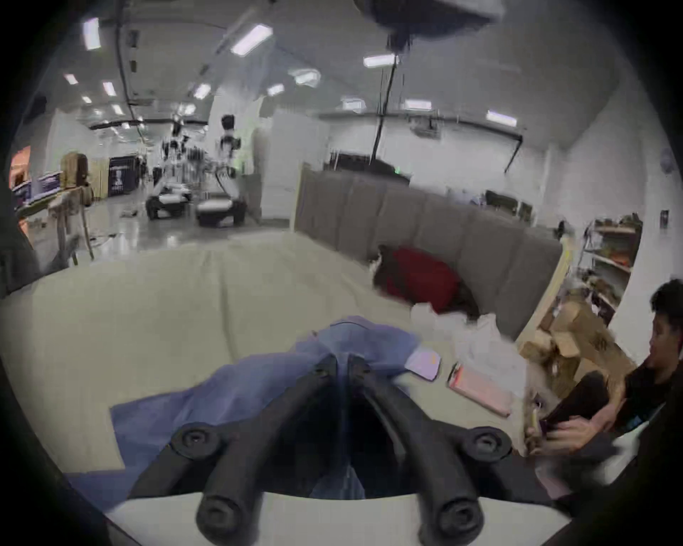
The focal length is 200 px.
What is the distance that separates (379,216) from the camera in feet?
2.247

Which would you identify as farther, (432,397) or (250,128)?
(250,128)

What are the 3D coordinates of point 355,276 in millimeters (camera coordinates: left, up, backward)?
(-42, -9, -666)

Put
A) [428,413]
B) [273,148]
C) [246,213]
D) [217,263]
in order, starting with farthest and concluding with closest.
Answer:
[246,213] > [273,148] > [217,263] > [428,413]

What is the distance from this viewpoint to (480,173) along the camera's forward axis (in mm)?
4349

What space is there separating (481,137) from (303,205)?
6.157 metres

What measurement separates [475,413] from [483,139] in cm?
655.9

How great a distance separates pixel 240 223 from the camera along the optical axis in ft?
8.140

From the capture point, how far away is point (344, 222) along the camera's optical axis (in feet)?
2.570

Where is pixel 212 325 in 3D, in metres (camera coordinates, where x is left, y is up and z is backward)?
(0.251, -0.101, -0.331)

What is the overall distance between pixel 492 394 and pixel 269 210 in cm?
307.9

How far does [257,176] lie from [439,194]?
277.2cm

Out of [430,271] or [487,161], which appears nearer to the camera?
[430,271]

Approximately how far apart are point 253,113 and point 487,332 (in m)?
3.796

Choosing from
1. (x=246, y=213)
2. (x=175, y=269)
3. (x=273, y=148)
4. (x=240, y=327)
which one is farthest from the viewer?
(x=246, y=213)

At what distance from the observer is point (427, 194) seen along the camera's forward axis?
1.884ft

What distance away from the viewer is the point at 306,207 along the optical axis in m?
0.900

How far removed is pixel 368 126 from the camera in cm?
572.9

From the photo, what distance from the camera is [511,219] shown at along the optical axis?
0.450 meters

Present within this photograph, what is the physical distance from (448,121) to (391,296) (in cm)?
667.8

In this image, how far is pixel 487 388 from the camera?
0.310 metres

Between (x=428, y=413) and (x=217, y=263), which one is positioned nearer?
(x=428, y=413)

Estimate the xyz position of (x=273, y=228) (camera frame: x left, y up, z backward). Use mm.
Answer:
(955, 627, -2658)
